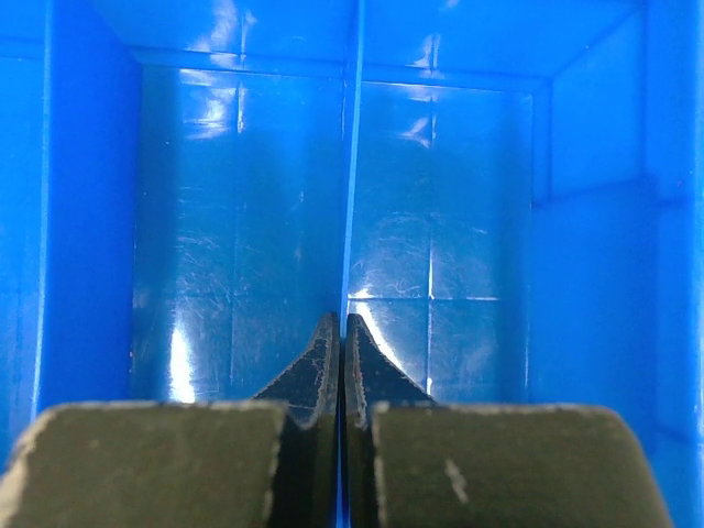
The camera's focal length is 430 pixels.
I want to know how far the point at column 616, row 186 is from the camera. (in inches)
6 inches.
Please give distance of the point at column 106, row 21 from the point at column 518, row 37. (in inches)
6 inches.
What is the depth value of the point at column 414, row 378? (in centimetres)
18 centimetres.
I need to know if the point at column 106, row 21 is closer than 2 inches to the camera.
No.
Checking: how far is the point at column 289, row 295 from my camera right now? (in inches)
7 inches.
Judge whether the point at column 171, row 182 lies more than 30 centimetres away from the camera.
No.
